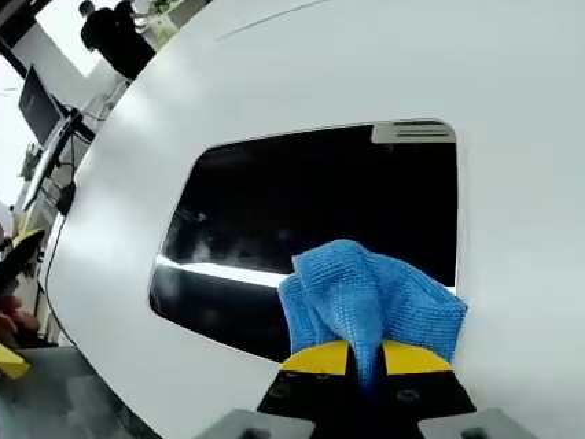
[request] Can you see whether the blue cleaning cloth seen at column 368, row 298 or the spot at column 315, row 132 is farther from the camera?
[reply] The spot at column 315, row 132.
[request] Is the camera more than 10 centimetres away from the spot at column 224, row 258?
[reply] Yes
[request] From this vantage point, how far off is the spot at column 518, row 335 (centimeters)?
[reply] Close to 9.8 centimetres.
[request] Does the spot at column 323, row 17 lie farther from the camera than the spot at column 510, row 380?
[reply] Yes
